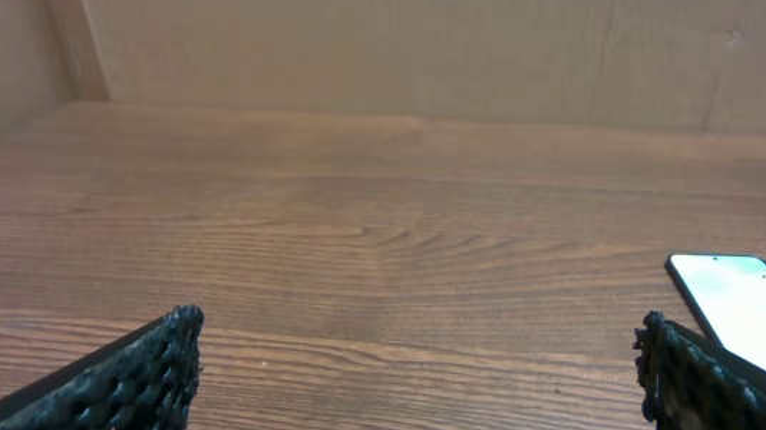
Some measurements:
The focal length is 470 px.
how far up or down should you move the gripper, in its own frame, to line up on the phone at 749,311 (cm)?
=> You'd move 15.1 centimetres down.
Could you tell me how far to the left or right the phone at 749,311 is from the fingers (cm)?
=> It's 22.3 centimetres right.
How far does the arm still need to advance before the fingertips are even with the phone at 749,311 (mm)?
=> 172 millimetres forward.
